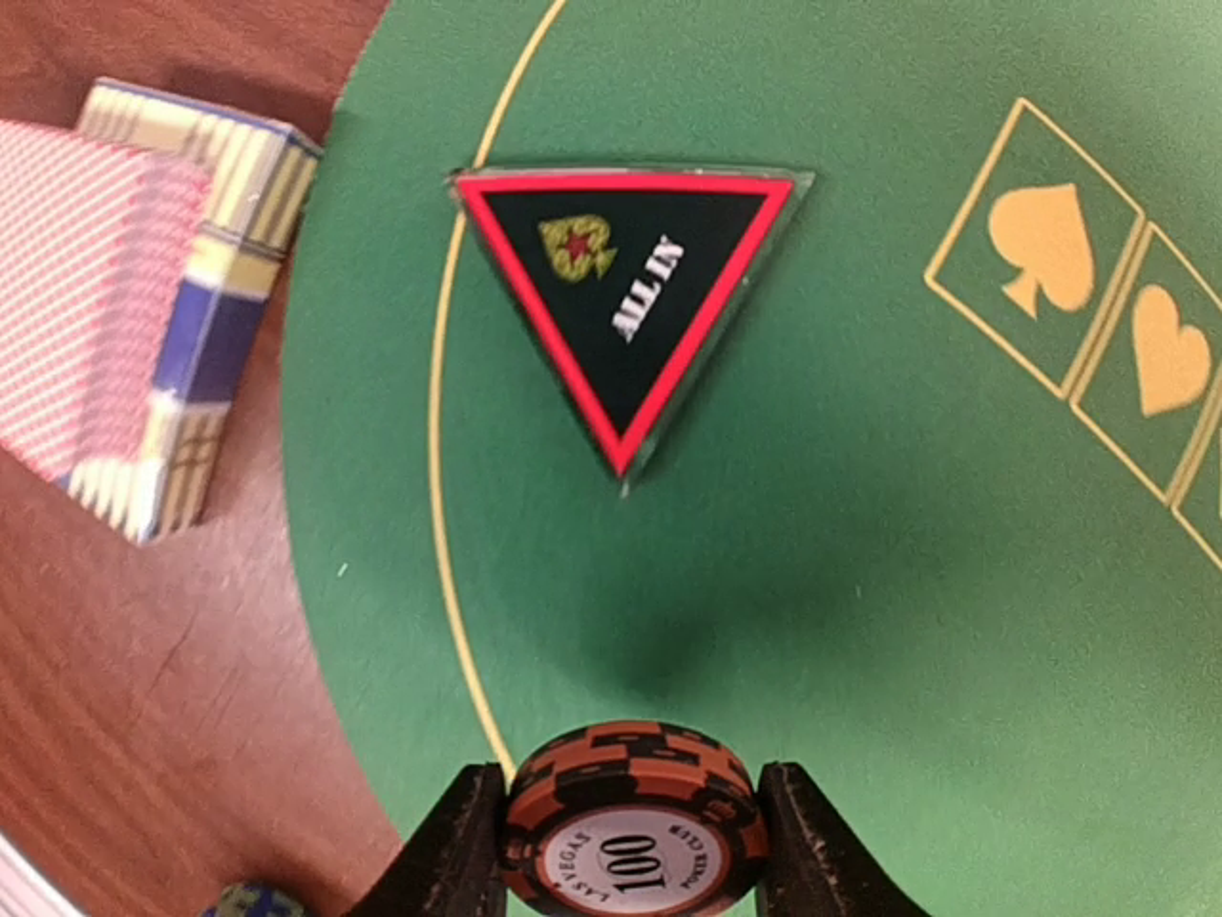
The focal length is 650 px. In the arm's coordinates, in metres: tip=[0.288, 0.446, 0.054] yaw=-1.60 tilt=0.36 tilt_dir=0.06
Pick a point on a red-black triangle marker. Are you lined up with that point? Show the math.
Red-black triangle marker: pixel (625, 266)
Where the gripper would land: (631, 801)
Gap right in the image ≈ 0.000 m
Gap up in the image ≈ 0.086 m
Image right, in the arm's axes = (cos(yaw), sin(yaw)) = (cos(-1.60), sin(-1.60)) = (-0.029, -1.000)
Image up, in the arm's axes = (-sin(yaw), cos(yaw)) = (1.000, -0.029)
Move = gap right × image right + gap up × image up = 0.000 × (-0.029, -1.000) + 0.086 × (1.000, -0.029) = (0.086, -0.002) m
Goal = tip + move = (0.288, 0.446) + (0.086, -0.002) = (0.374, 0.444) m
Distance to move = √(0.086² + (-0.002)²) = 0.086 m
Lined up (within 0.02 m)? 0.086 ≥ 0.02, so no
